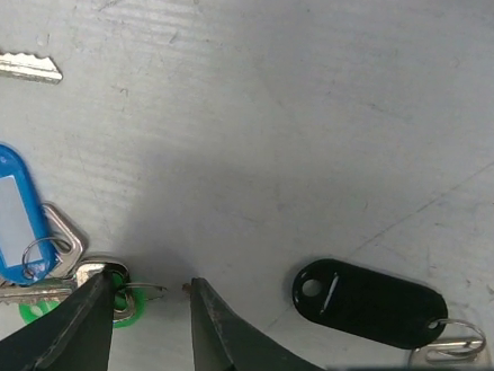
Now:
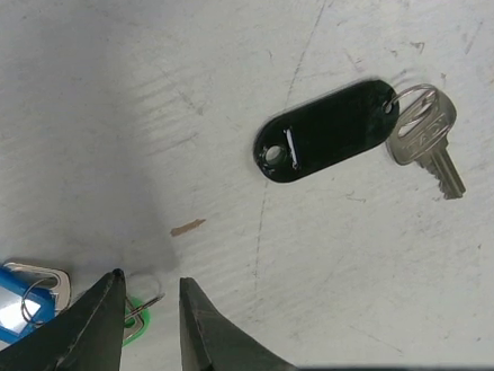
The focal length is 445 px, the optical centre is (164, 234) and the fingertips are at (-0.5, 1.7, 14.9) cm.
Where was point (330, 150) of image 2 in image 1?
[360, 321]
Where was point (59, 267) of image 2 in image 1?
[80, 238]
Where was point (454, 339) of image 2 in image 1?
out of view
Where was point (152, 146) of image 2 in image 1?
[223, 203]
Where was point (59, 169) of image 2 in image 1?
[141, 166]
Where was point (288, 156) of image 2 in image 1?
[322, 298]
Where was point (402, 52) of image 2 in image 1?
[475, 287]
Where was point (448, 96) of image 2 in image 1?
[492, 357]
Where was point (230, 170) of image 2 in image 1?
[268, 273]
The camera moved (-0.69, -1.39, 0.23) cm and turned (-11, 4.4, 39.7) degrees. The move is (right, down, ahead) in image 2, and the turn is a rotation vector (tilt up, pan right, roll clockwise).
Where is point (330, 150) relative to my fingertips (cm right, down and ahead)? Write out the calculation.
Same point in image 1: (360, 321)
Lens distortion: small
With the camera's turn undone = (360, 321) rotated by (11, -4.4, -39.7) degrees = (306, 110)
Parallax in y = 110 - 150 = -40 px
Pixels from centre = 110 - 234 = -124 px
Depth = (focal length * move down - pixels from centre * move ahead) / parallax = (445 * (-1.39) - (-124) * 0.23) / (-40) = (-618.55 - (-28.52)) / (-40) = -590.03 / (-40) = 14.8 cm
Right of the camera = (x - centre x) * depth / focal length = (330 - 164) * 14.8 / 445 = 5.5 cm
Down from the camera = (y - centre y) * depth / focal length = (150 - 234) * 14.8 / 445 = -2.8 cm
Offset = (right, down, depth) - fingertips = (5.5, -2.8, 14.8) - (-0.5, 1.7, 14.9) = (6.0, -4.5, -0.1) cm
Is that point where the fingertips would close? no
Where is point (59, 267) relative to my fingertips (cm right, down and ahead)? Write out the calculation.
Same point in image 1: (80, 238)
Lens distortion: small
With the camera's turn undone = (80, 238) rotated by (11, -4.4, -39.7) degrees = (40, 224)
Parallax in y = 224 - 267 = -43 px
Pixels from centre = 224 - 234 = -10 px
Depth = (focal length * move down - pixels from centre * move ahead) / parallax = (445 * (-1.39) - (-10) * 0.23) / (-43) = (-618.55 - (-2.3)) / (-43) = -616.25 / (-43) = 14.3 cm
Right of the camera = (x - centre x) * depth / focal length = (59 - 164) * 14.3 / 445 = -3.4 cm
Down from the camera = (y - centre y) * depth / focal length = (267 - 234) * 14.3 / 445 = 1.1 cm
Offset = (right, down, depth) - fingertips = (-3.4, 1.1, 14.3) - (-0.5, 1.7, 14.9) = (-2.9, -0.6, -0.6) cm
Is that point where the fingertips would close? maybe
